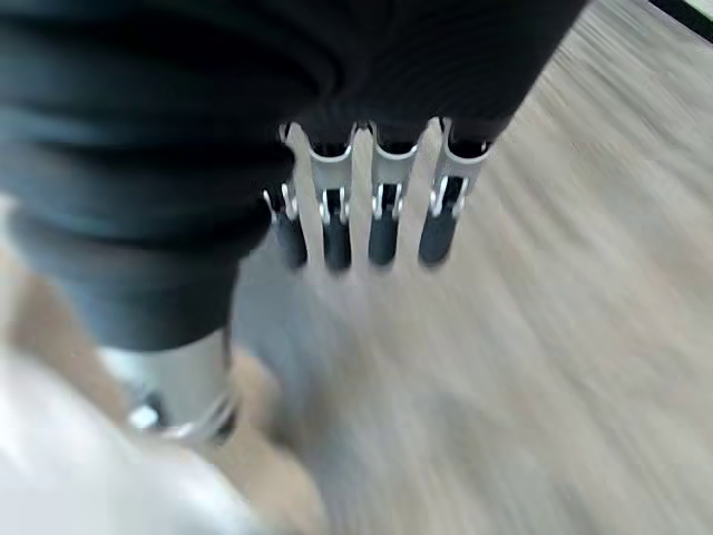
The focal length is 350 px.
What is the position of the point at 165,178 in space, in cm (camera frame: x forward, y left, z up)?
(9.4, 4.7, 2.8)

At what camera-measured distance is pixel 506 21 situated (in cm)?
7.1

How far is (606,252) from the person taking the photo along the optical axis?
0.558 metres

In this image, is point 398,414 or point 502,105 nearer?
point 502,105

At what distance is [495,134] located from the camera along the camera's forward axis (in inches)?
5.15

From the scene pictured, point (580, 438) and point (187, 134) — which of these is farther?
point (580, 438)

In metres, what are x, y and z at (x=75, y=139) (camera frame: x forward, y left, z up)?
(0.084, 0.063, 0.035)

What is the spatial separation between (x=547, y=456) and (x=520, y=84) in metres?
0.497

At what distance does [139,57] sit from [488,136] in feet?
0.393

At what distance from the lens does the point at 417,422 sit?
48.1 cm

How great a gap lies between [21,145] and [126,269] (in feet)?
0.141

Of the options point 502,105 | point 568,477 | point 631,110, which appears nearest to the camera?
point 502,105

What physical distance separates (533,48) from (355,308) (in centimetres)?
49.4

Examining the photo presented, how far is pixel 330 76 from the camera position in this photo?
75mm

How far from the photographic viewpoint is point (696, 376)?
0.470 m

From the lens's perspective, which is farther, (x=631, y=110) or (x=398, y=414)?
(x=631, y=110)

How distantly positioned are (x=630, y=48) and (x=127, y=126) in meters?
1.108

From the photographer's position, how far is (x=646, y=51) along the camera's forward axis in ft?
2.543

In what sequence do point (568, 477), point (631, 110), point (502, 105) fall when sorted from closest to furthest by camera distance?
1. point (502, 105)
2. point (568, 477)
3. point (631, 110)

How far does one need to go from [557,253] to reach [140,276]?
0.609 metres

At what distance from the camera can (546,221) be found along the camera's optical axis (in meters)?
0.590

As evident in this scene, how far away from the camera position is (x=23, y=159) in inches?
3.43

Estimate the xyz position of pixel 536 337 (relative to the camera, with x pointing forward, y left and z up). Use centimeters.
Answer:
(51.0, -28.4, -7.6)
